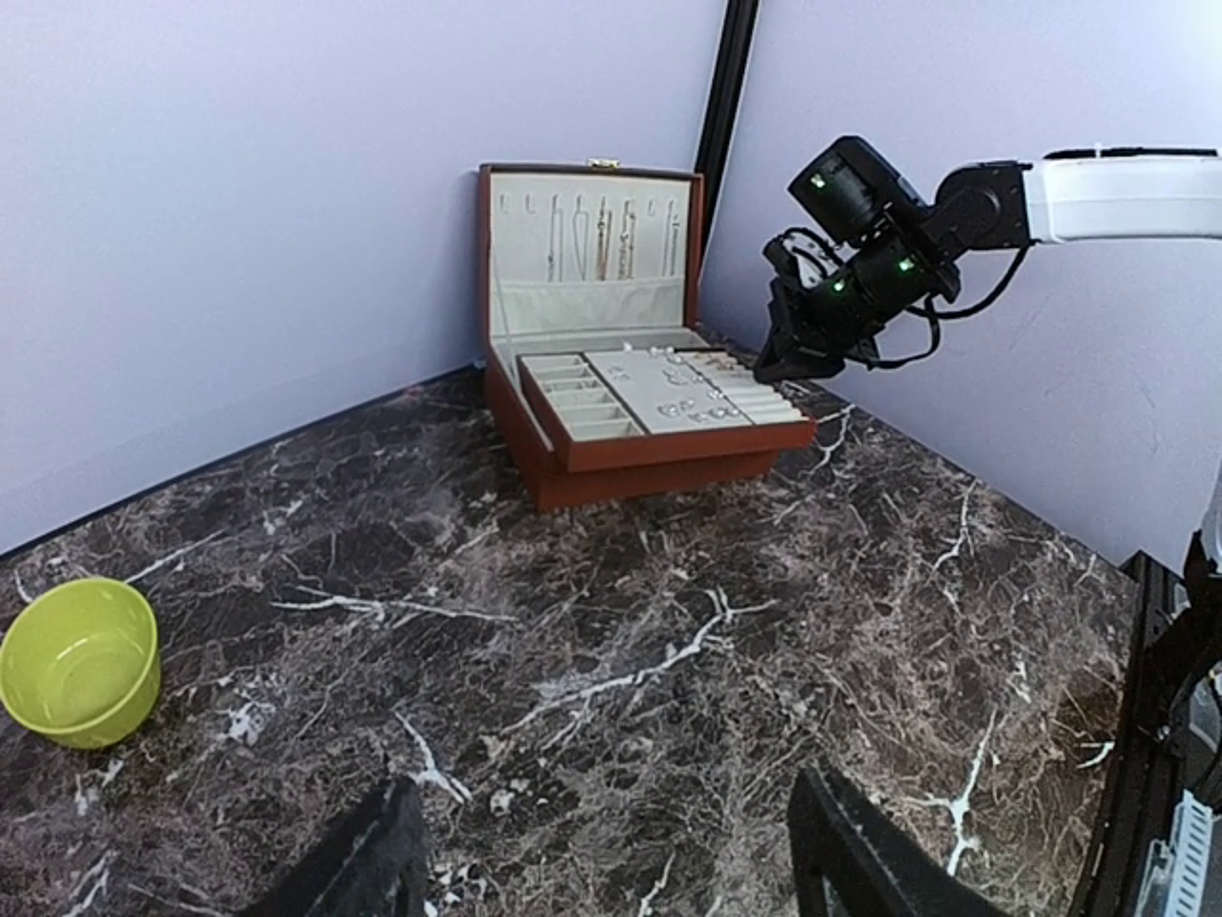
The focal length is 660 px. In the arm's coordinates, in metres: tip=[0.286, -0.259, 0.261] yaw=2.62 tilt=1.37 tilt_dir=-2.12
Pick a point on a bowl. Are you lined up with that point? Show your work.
Bowl: pixel (81, 660)
Spot straight below the gripper: below the image
Gap right in the image ~ -0.302 m
Gap up in the image ~ 0.138 m
Image right, in the arm's axes = (cos(yaw), sin(yaw)) = (cos(2.62), sin(2.62)) = (-0.867, 0.498)
Image up, in the arm's axes = (-sin(yaw), cos(yaw)) = (-0.498, -0.867)
Move = gap right * image right + gap up * image up = -0.302 * (-0.867, 0.498) + 0.138 * (-0.498, -0.867) = (0.193, -0.270) m
Target = tip + move = (0.286, -0.259) + (0.193, -0.270) = (0.479, -0.529) m
Length of the move = sqrt(0.193**2 + (-0.270)**2) = 0.332 m
Lined up (within 0.02 m)? 0.332 >= 0.02, so no
